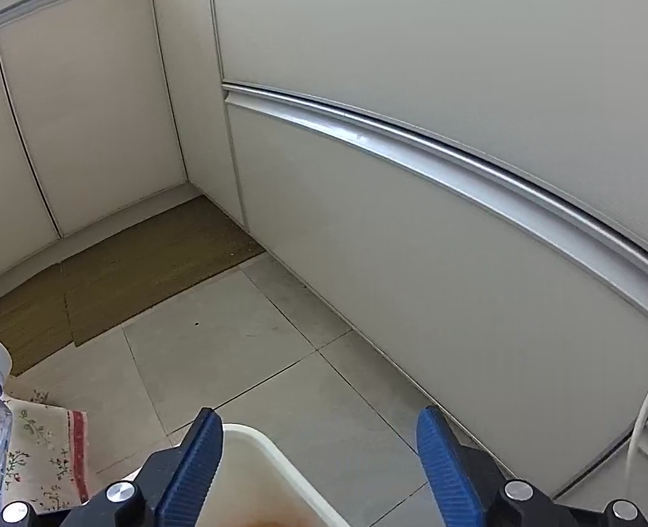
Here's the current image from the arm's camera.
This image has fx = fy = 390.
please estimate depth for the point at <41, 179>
772 millimeters
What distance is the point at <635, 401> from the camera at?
214 millimeters
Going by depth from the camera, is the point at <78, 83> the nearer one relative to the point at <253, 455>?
No
